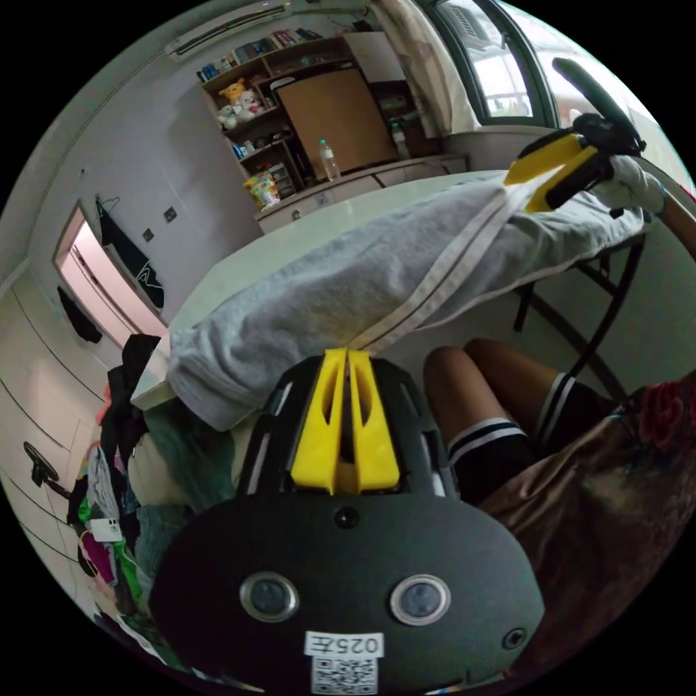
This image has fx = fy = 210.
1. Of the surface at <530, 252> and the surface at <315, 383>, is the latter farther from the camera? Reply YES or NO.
NO
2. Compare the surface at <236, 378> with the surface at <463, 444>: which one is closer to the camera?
the surface at <236, 378>
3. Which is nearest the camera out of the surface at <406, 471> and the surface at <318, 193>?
the surface at <406, 471>
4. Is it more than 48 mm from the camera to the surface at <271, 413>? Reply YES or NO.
YES
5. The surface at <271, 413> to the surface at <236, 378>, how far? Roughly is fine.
84 mm
